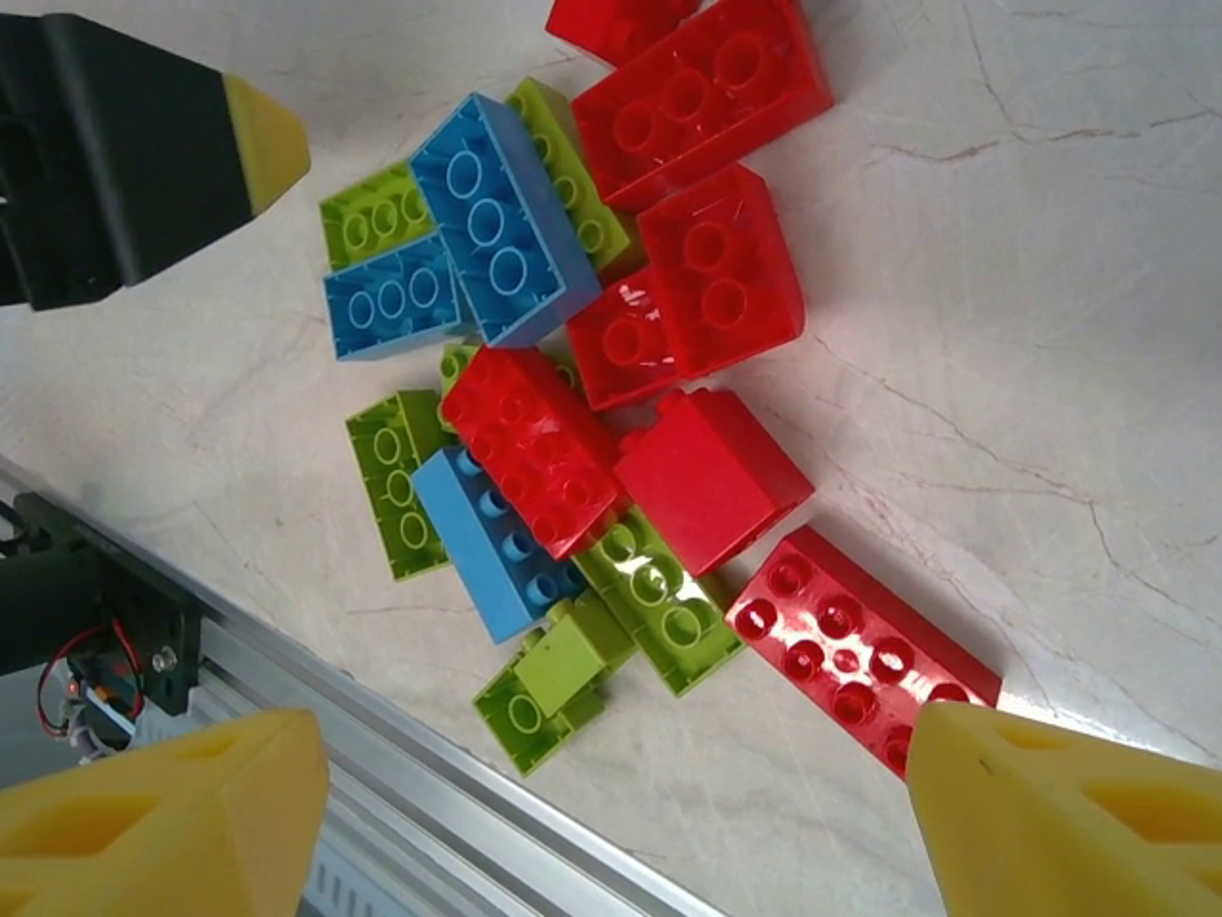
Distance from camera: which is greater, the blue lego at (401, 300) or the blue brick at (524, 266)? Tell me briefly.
The blue lego is further.
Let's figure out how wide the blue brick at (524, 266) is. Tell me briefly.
Around 3.6cm, I'd say.
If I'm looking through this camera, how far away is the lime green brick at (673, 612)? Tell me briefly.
Looks like 22.6cm.
